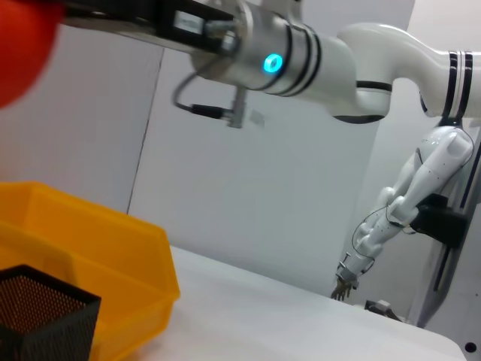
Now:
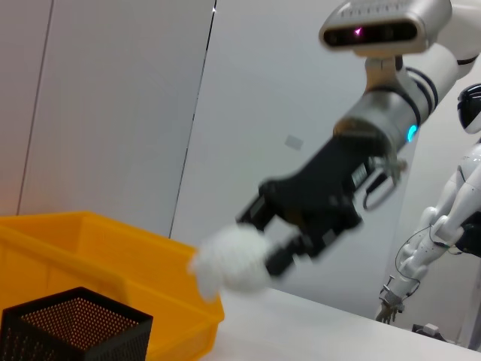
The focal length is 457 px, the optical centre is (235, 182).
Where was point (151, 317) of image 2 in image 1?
[99, 298]
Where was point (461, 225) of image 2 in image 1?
[416, 206]
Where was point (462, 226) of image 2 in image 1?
[417, 207]
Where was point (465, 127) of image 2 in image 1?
[425, 111]
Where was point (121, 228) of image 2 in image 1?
[73, 201]
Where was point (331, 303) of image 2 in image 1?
[288, 280]
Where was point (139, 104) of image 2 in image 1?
[96, 71]
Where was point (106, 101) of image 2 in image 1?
[59, 66]
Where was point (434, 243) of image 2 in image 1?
[389, 222]
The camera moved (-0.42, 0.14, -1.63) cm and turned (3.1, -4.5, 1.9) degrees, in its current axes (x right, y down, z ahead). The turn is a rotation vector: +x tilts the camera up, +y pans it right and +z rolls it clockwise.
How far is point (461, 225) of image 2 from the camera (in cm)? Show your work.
Same point in image 1: (416, 206)
Lens distortion: small
Without the rotation = (416, 206) rotated by (-3.1, 4.5, -1.9) degrees = (461, 225)
Shift in x = 461 - 461 = 0 px, too small to triangulate
Estimated depth ≈ 186.7 cm
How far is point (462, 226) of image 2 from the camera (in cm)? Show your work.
Same point in image 1: (417, 207)
Lens distortion: small
Without the rotation = (417, 207) rotated by (-3.1, 4.5, -1.9) degrees = (462, 226)
Shift in x = 462 - 462 = 0 px, too small to triangulate
Estimated depth ≈ 188.4 cm
